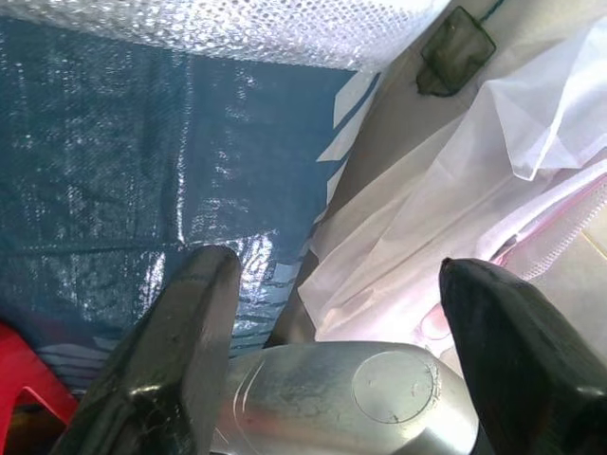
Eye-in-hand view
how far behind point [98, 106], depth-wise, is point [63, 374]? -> approximately 24.9 cm
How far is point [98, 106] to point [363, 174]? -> approximately 40.6 cm
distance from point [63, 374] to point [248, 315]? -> approximately 27.3 cm
